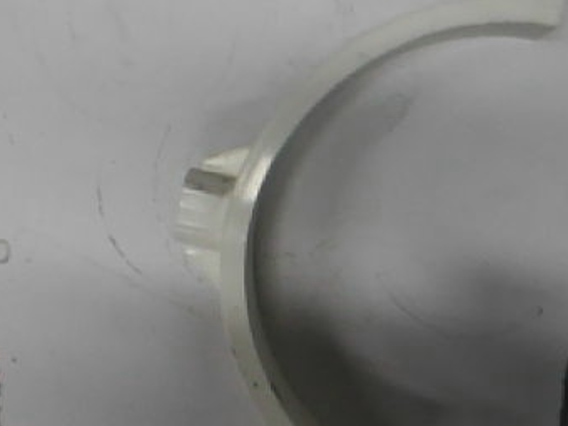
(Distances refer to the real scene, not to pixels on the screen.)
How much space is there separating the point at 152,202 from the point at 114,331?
0.034 m

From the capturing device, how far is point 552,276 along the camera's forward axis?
0.198m

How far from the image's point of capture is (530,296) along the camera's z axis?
0.652 feet

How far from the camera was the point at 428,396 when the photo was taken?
202 millimetres

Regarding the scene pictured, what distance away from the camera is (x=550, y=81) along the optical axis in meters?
0.196

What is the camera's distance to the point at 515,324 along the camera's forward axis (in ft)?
0.654

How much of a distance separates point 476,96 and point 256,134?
0.176 feet

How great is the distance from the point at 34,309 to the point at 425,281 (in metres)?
0.098

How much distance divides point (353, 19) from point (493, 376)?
0.093 m

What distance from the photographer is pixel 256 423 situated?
8.05 inches

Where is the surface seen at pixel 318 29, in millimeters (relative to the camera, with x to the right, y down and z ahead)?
(8, -44, 199)

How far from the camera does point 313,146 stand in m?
0.200

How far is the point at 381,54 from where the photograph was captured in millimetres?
197

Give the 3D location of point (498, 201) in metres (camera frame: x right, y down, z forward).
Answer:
(0.052, -0.003, 0.198)

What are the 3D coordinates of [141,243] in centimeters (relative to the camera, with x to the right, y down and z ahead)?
(-3.6, 0.8, 20.4)

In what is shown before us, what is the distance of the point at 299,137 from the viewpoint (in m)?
0.200

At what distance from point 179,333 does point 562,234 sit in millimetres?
96

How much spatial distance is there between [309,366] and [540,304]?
2.28 inches
